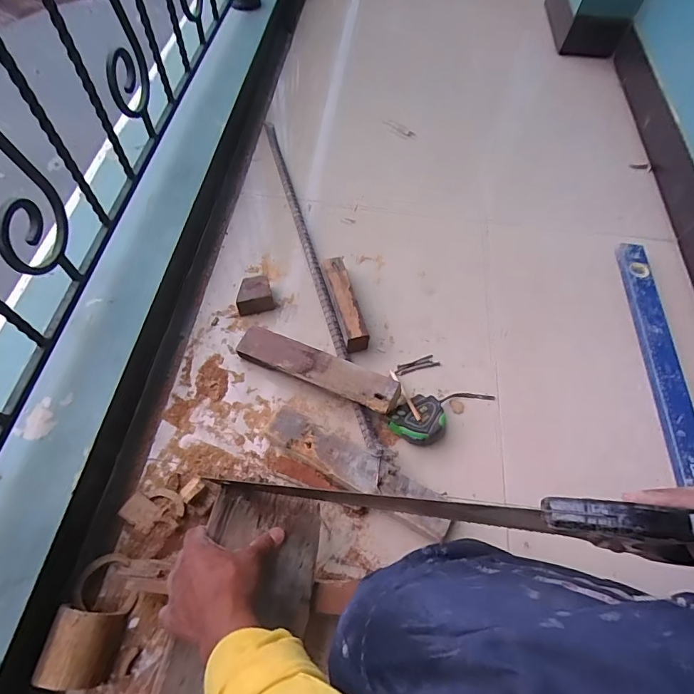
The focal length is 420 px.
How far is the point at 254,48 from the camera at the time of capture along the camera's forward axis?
1.115 m

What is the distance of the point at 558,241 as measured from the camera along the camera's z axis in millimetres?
977

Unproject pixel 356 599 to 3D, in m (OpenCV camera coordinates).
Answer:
(0.009, 0.227, 0.382)

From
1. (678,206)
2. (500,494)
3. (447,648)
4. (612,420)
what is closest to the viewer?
(447,648)

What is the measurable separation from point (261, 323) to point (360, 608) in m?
0.532

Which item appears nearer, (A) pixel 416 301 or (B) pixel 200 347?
(B) pixel 200 347

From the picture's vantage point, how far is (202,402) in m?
0.707

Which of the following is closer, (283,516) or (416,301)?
(283,516)

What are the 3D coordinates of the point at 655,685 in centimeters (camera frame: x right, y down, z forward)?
(19.9, 21.8, 27.4)

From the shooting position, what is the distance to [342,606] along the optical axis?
522 mm

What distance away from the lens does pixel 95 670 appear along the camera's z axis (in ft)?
1.646

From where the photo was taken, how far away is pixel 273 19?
125.9 cm

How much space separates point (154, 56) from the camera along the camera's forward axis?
794 millimetres

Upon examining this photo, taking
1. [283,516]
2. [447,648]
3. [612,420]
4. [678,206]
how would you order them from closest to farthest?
[447,648]
[283,516]
[612,420]
[678,206]

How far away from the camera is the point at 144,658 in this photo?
20.80 inches

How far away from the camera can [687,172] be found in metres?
0.970

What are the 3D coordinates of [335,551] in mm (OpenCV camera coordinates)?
(-16, 293, 607)

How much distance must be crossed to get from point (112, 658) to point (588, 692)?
0.528m

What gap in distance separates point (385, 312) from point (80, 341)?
0.511 m

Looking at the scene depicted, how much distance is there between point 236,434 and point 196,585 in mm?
295

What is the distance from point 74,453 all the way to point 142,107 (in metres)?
0.614

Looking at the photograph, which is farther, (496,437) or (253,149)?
(253,149)

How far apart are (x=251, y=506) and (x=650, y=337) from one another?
0.760m
